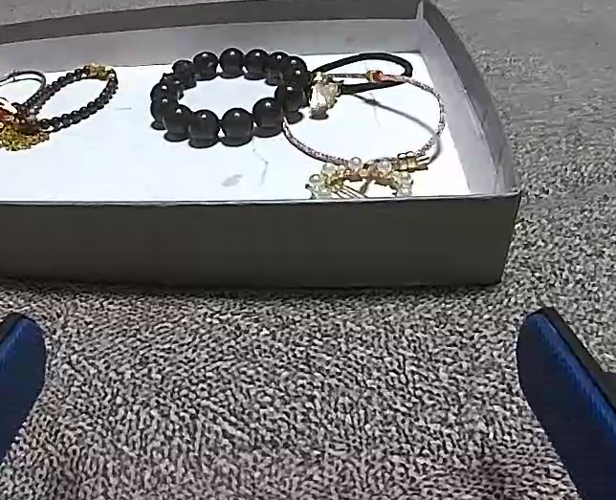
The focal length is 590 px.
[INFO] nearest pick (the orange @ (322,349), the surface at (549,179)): not in this picture
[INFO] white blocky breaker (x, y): not in view
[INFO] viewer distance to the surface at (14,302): 18.5 centimeters
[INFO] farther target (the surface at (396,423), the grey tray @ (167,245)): the grey tray @ (167,245)
